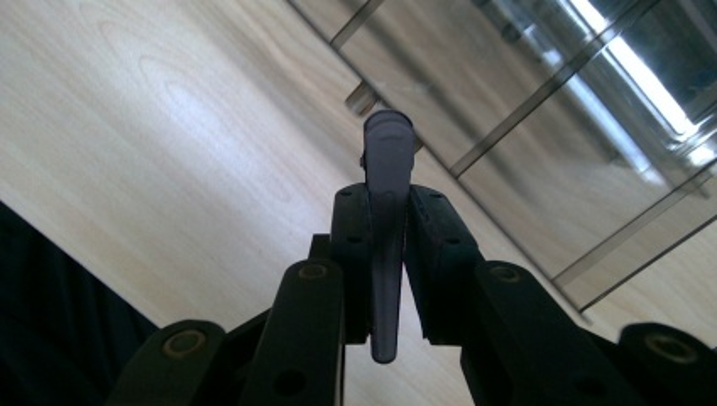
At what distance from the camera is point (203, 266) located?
24.9 cm

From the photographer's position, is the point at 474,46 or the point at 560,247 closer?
the point at 474,46

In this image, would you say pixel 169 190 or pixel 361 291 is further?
pixel 169 190

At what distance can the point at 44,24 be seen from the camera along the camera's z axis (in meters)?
0.222

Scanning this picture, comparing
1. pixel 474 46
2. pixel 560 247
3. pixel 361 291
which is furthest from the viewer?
pixel 560 247

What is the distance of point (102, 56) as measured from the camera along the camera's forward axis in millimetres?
224

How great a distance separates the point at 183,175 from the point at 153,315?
0.344 ft

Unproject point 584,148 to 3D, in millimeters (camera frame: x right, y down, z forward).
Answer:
(139, -34, 224)

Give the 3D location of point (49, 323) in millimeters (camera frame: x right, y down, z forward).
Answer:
(-257, 101, 304)

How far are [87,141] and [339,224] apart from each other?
232mm

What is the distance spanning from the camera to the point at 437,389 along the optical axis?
265 millimetres

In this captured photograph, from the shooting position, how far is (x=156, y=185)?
0.784 feet

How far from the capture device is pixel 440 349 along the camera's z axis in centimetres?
25.9

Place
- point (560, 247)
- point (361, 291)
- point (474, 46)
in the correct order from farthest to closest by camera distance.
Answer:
point (560, 247) > point (474, 46) > point (361, 291)

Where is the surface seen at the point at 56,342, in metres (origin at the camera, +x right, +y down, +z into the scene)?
(-0.252, 0.117, 0.305)

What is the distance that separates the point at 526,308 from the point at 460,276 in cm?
1.6

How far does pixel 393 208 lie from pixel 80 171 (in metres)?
0.241

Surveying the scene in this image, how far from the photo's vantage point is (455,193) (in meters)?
0.233

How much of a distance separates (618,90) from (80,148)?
33.6 centimetres

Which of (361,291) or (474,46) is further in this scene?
(474,46)

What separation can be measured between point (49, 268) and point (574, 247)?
15.56 inches

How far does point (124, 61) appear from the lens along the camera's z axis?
224 millimetres

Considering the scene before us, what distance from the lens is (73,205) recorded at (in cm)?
24.5
